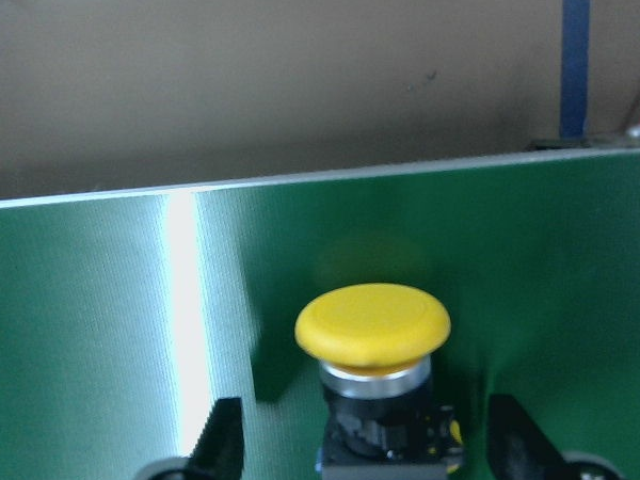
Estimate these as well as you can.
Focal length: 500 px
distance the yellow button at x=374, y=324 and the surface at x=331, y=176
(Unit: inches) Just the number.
1.8
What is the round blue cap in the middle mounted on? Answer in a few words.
The round cap is yellow, on a black base.
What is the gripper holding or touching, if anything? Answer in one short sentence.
The gripper doesn't appear to be holding anything.
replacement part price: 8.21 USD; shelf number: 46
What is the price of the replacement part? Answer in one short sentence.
The replacement part costs 8.21 USD.
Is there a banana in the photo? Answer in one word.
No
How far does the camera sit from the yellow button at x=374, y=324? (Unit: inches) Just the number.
5.1
